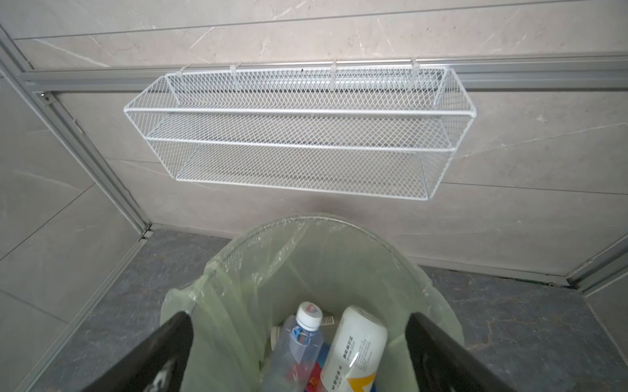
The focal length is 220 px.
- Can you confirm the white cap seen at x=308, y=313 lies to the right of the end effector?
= yes
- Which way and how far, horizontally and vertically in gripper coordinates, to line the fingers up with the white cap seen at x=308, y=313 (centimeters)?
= right 1.6 / down 20.7
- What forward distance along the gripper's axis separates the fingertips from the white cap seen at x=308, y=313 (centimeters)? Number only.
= 15.7
